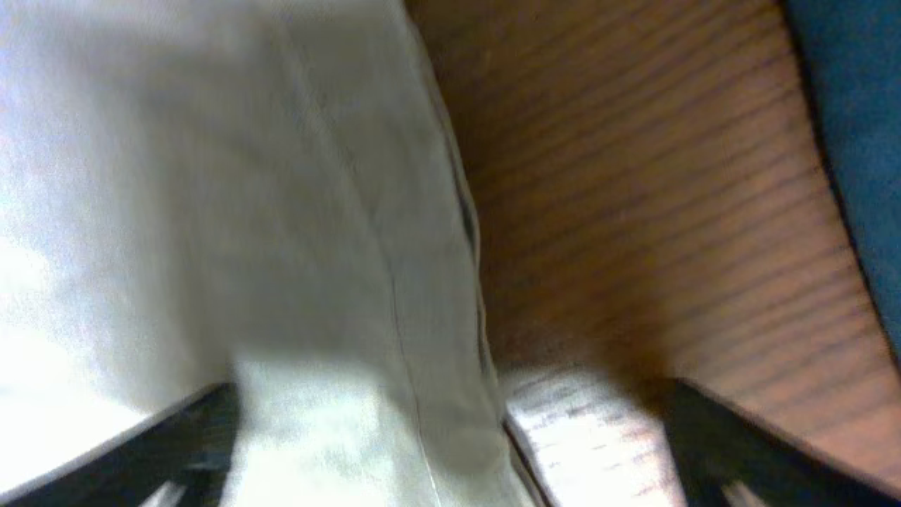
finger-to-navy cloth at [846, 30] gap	97 millimetres.
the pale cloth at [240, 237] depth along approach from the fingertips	11 millimetres.
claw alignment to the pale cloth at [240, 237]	41 millimetres left, then 36 millimetres up.
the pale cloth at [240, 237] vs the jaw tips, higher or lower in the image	Higher.
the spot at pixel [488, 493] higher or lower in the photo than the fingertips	Lower.
